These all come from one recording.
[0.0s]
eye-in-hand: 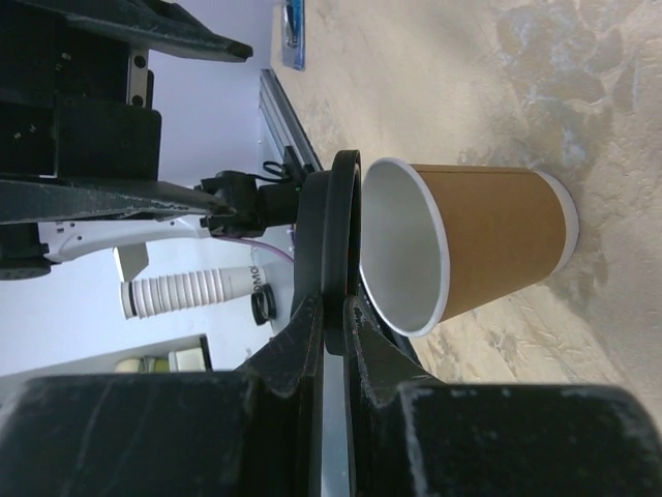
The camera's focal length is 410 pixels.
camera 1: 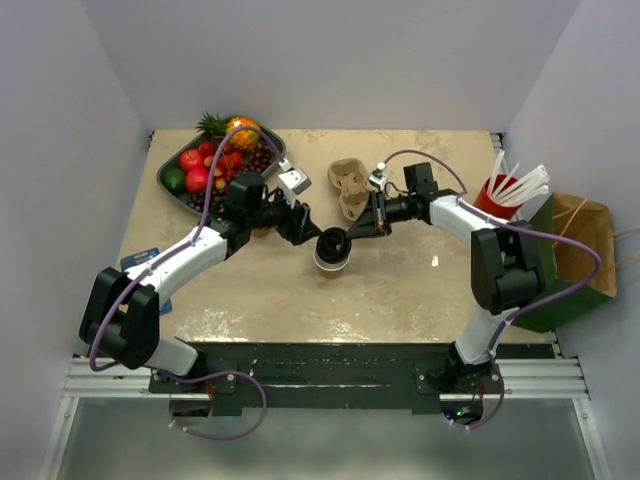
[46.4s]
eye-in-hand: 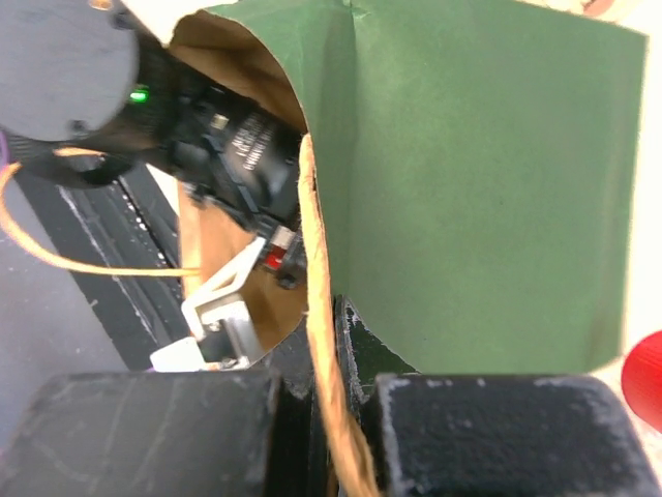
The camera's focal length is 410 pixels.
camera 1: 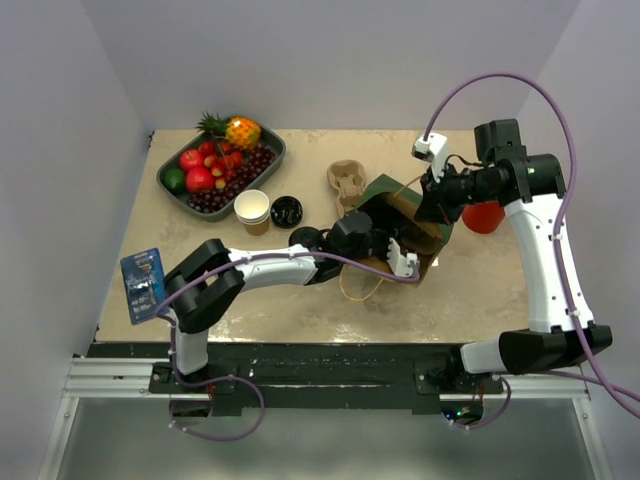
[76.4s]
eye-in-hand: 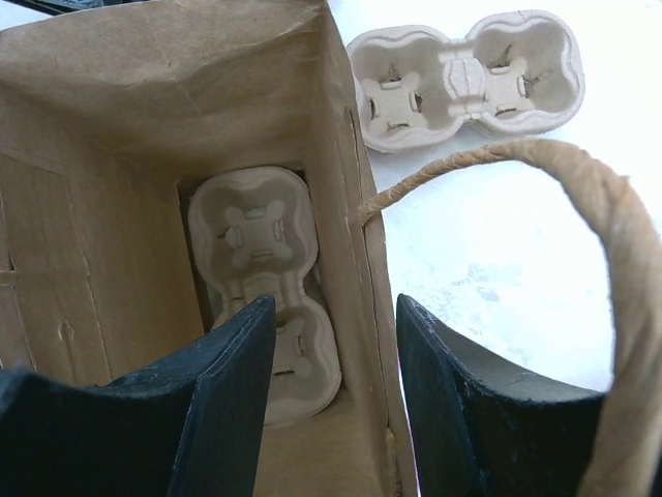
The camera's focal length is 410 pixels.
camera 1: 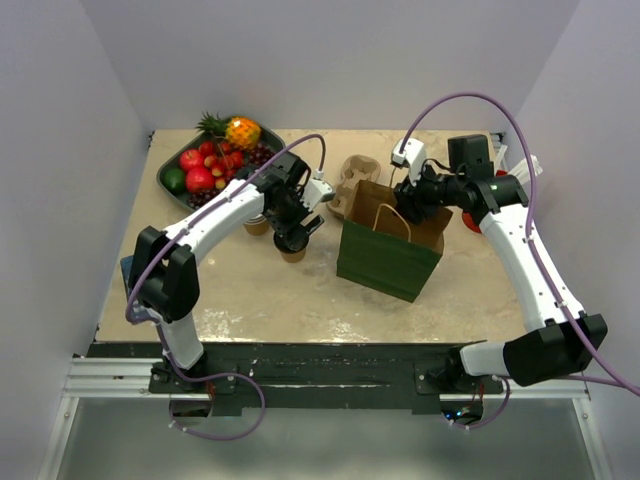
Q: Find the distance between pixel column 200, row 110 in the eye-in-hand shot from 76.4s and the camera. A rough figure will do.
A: 0.22 metres
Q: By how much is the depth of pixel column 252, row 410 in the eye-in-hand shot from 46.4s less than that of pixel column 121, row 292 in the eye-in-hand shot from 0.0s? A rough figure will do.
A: 0.87 metres
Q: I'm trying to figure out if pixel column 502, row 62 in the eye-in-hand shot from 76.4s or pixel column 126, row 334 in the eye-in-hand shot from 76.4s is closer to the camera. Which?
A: Pixel column 126, row 334 in the eye-in-hand shot from 76.4s
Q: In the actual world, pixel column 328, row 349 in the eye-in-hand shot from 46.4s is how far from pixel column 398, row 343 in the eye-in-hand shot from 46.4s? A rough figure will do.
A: 0.09 metres
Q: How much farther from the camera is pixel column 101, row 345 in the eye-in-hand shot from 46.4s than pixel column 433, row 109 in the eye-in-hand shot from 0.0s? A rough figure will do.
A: 0.18 metres
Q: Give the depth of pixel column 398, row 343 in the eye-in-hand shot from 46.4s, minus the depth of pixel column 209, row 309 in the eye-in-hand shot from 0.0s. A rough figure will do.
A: -2.42 metres
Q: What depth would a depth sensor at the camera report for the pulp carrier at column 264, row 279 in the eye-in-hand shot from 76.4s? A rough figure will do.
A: 0.36 metres
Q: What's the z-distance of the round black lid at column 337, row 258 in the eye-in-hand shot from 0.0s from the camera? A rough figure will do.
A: 0.14 metres
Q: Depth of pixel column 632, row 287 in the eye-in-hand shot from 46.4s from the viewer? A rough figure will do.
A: 0.40 metres
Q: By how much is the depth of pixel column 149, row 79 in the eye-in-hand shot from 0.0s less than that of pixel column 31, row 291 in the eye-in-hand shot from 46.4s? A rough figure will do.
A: 0.28 metres
